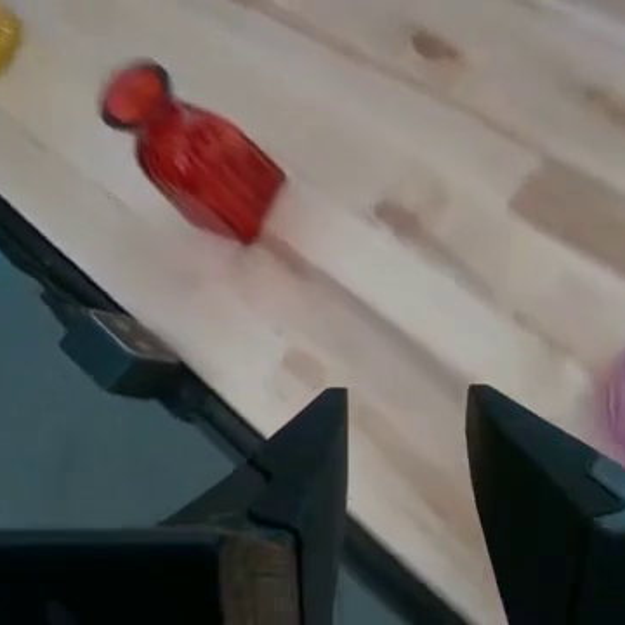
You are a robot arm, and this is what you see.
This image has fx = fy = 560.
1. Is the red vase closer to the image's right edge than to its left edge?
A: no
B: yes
A
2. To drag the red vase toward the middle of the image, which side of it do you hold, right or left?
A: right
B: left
A
